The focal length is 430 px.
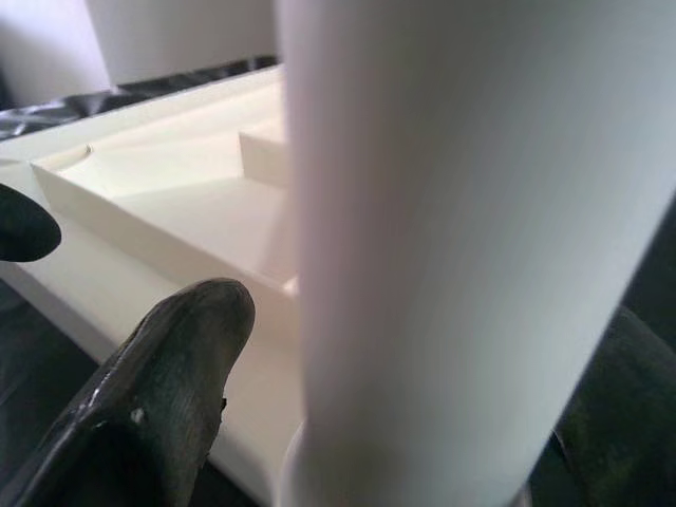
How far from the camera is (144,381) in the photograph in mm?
60

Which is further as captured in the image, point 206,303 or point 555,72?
point 206,303

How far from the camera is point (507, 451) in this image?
0.063 m

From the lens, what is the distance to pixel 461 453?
0.061 metres

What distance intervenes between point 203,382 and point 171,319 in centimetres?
1.2

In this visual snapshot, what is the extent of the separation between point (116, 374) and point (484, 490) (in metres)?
0.057

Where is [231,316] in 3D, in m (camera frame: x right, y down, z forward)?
(-0.021, 0.013, 0.084)

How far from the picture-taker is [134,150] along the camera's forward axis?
31.0cm

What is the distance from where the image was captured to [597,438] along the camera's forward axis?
0.210ft

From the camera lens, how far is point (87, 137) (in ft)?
0.965

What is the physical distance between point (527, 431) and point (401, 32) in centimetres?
5.8

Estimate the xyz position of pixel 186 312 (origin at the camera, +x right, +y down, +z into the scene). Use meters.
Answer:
(-0.026, 0.011, 0.073)

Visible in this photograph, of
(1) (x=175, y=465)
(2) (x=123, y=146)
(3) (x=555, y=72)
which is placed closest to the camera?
(3) (x=555, y=72)

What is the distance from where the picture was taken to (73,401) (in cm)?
6.1

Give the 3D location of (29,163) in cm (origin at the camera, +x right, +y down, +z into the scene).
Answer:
(-19.8, -5.4, 27.4)

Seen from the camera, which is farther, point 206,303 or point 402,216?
point 206,303

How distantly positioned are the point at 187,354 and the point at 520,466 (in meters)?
0.055

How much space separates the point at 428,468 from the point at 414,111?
0.049 meters

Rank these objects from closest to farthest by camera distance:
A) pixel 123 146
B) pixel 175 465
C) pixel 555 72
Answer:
pixel 555 72 → pixel 175 465 → pixel 123 146

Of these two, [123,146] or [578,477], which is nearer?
[578,477]

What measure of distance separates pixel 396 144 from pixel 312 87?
22 millimetres

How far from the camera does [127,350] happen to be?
0.215 feet

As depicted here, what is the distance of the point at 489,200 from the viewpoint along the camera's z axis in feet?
0.153
